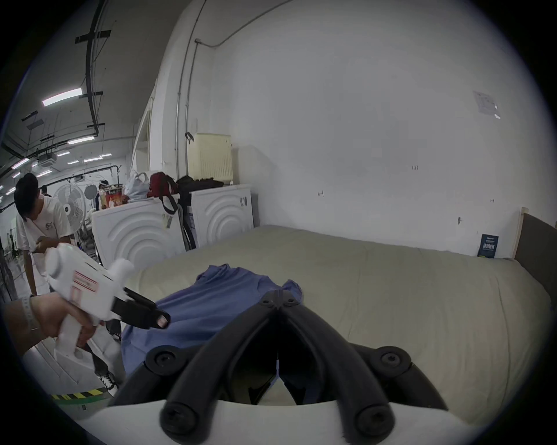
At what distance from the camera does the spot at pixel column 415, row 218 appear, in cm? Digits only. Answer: 78.6
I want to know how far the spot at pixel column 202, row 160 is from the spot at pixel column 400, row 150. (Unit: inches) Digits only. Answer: 58.2
